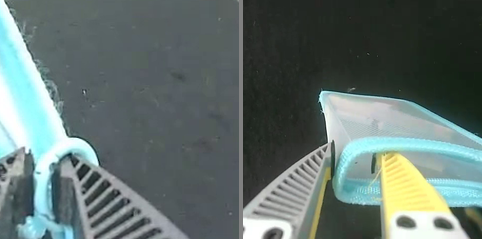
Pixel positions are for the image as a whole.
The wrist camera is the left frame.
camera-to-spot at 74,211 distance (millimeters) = 116
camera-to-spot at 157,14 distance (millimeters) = 402
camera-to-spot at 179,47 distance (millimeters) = 392
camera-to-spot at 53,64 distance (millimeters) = 349
